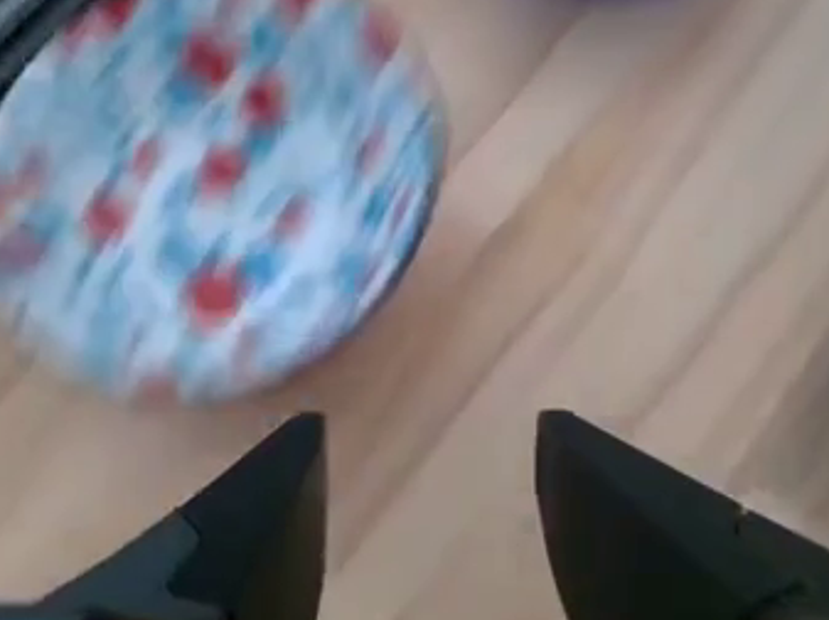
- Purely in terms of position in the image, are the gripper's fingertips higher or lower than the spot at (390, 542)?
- Higher
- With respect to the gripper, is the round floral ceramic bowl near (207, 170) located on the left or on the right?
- Left
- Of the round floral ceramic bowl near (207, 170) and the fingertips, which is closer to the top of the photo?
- The round floral ceramic bowl near (207, 170)
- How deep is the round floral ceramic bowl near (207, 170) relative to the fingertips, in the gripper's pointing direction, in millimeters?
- 150 millimeters
